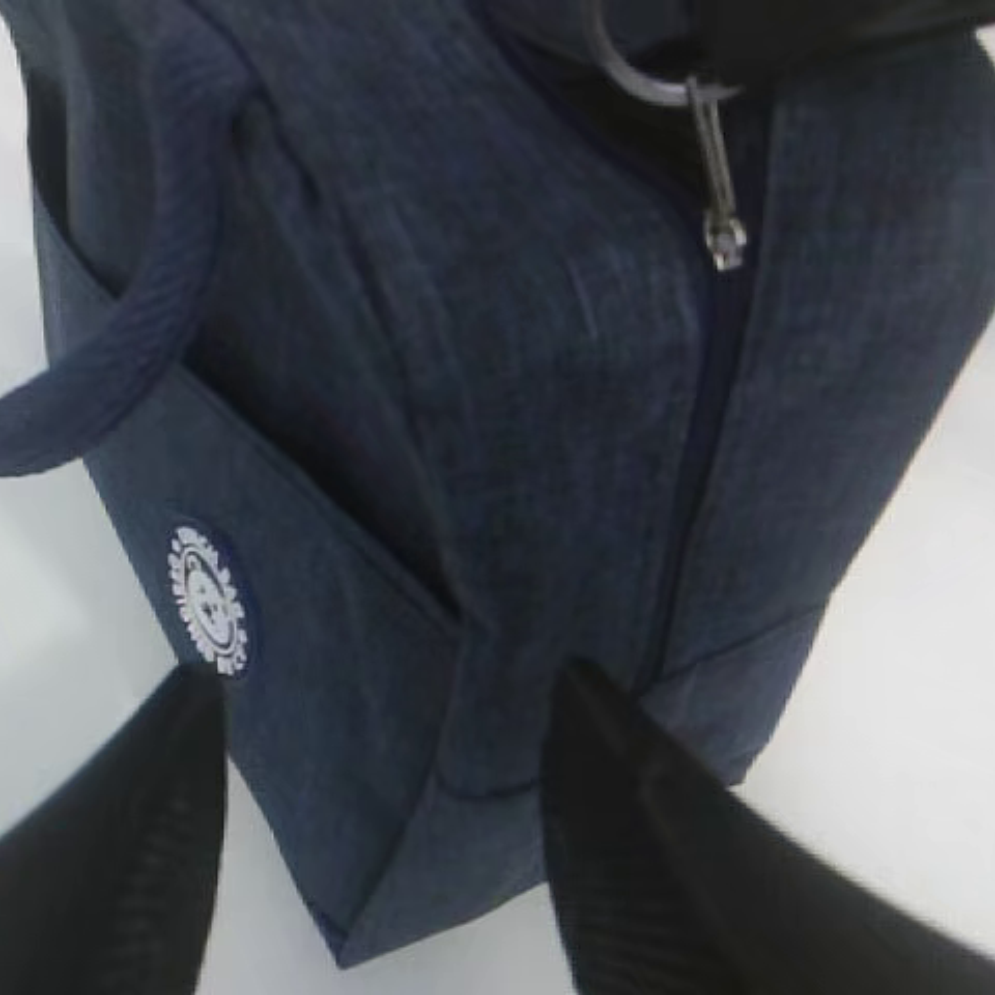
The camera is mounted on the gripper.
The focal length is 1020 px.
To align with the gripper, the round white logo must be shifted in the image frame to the right.
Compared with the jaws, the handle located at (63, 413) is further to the left in the image.
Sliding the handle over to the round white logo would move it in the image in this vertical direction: down.
